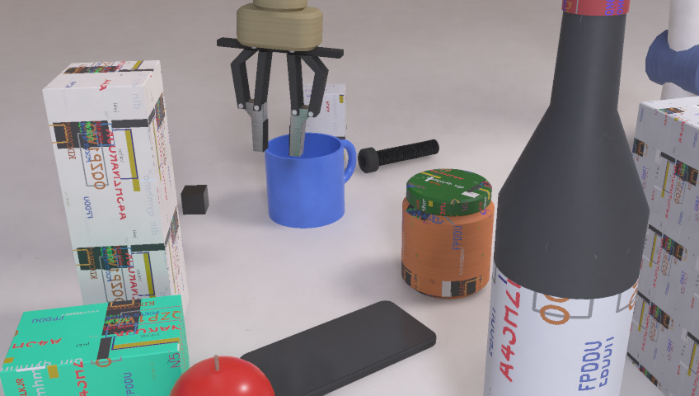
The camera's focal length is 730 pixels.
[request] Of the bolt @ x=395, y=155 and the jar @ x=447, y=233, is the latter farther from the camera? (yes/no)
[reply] No
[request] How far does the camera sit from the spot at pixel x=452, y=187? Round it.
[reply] 63 cm
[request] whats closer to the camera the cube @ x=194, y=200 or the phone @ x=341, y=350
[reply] The phone
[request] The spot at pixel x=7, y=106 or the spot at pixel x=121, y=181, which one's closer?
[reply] The spot at pixel x=121, y=181
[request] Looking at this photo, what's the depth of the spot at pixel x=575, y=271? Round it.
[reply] 36 cm
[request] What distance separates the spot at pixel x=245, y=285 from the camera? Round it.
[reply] 67 cm
